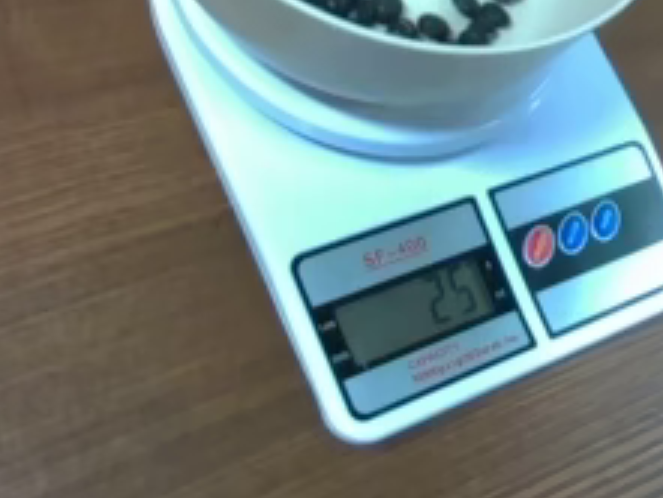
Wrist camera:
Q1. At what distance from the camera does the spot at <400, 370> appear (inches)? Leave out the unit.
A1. 12.1

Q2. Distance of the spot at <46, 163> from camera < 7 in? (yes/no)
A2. No

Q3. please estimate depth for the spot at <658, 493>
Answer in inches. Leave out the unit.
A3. 12.9

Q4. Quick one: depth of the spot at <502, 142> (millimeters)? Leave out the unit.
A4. 337

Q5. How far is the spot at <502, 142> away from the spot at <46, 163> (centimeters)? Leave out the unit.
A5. 14.8

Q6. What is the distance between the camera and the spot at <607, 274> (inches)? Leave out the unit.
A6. 13.1

